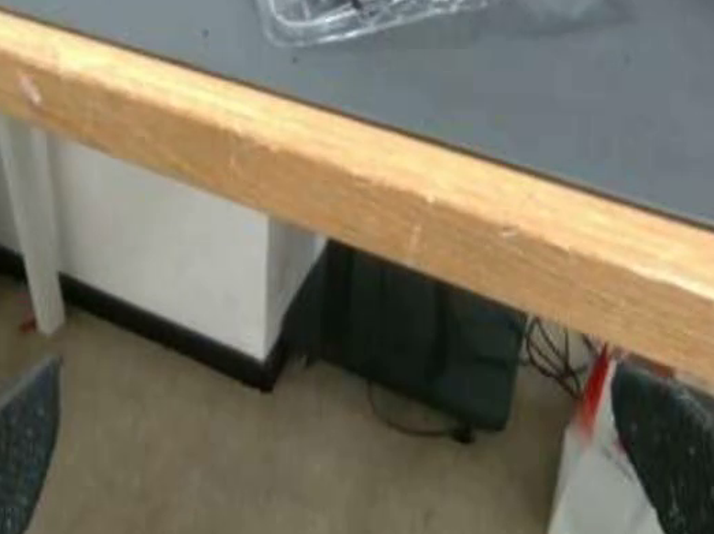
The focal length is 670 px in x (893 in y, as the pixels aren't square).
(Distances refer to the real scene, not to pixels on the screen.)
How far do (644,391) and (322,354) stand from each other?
116.0 centimetres

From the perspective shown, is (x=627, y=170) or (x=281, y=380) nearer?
(x=627, y=170)

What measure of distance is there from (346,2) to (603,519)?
0.93m

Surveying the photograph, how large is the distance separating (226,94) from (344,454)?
0.98 metres

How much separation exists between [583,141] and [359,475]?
3.145 feet

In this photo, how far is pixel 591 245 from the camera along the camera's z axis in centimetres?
20.8

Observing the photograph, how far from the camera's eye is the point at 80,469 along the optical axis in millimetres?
1109

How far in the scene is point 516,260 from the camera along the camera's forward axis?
0.701 feet

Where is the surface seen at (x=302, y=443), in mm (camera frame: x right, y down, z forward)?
(-101, 243, 1191)

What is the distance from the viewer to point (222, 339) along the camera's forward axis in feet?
4.10

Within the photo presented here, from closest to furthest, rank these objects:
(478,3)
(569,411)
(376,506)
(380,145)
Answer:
(380,145), (478,3), (376,506), (569,411)

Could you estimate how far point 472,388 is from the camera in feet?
4.04

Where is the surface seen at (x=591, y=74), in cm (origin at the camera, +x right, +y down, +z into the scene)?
(9.6, -5.9, 29.6)

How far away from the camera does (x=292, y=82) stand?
258mm

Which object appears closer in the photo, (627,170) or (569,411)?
(627,170)

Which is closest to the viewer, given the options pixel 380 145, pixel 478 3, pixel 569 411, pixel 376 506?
pixel 380 145

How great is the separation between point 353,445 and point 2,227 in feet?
2.50

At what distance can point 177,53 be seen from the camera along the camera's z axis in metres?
0.26

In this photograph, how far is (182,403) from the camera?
1218mm

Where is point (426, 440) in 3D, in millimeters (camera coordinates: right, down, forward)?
(122, 242, 1227)

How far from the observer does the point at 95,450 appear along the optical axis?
3.734ft

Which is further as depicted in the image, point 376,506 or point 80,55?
point 376,506

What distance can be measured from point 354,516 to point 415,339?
0.30 meters
